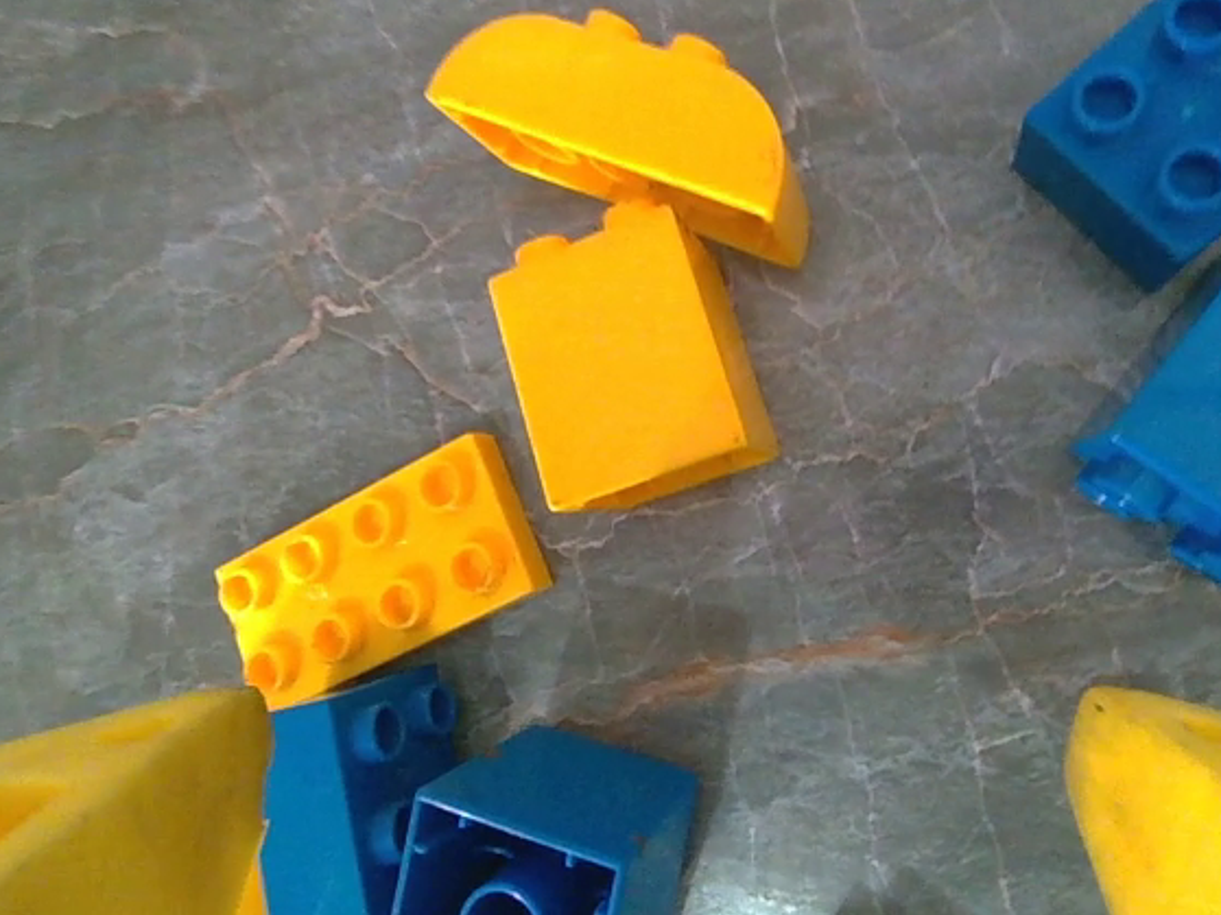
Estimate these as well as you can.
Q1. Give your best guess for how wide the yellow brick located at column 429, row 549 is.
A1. around 0.032 metres

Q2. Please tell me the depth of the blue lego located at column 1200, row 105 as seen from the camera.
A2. around 0.118 metres

